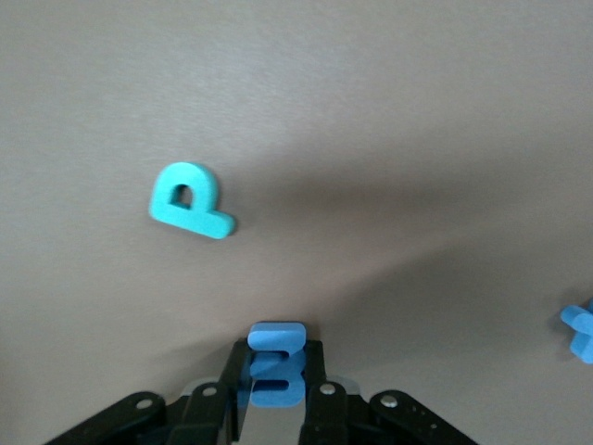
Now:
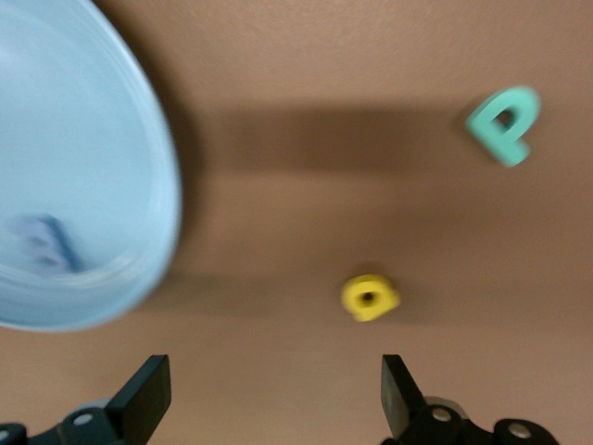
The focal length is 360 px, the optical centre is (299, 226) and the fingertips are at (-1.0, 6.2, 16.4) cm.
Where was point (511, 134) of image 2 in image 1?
[200, 208]
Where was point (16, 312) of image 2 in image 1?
out of view
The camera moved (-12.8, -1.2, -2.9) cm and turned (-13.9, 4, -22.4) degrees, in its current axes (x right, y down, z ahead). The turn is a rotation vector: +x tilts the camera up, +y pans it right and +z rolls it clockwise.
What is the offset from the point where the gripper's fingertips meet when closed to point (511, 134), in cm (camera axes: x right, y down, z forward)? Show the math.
In image 1: (200, 208)
Lens distortion: small
With the camera's turn undone = (200, 208) rotated by (13.9, -4, 22.4) degrees = (200, 73)
Disparity in x = 200 - 511 = -311 px
Pixels from centre = 200 - 299 = -99 px
Depth = (focal length * move right - pixels from centre * move ahead) / disparity = (360 * (-12.8) - (-99) * (-2.9)) / (-311) = (-4608 - 287.1) / (-311) = -4895.1 / (-311) = 15.7 cm
Right of the camera = (x - centre x) * depth / focal length = (511 - 299) * 15.7 / 360 = 9.2 cm
Down from the camera = (y - centre y) * depth / focal length = (134 - 226) * 15.7 / 360 = -4.0 cm
Offset = (right, down, depth) - fingertips = (9.2, -4.0, 15.7) - (-1.0, 6.2, 16.4) = (10.2, -10.2, -0.7) cm
Between the fingers? no
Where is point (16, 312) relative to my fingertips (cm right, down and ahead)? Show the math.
In image 1: out of view, so can't triangulate
Estimated depth: about 20.7 cm
Right of the camera: about -16.5 cm
Down from the camera: about 5.0 cm
Offset = (right, down, depth) - fingertips = (-16.5, 5.0, 20.7) - (-1.0, 6.2, 16.4) = (-15.5, -1.2, 4.3) cm
Between the fingers? no
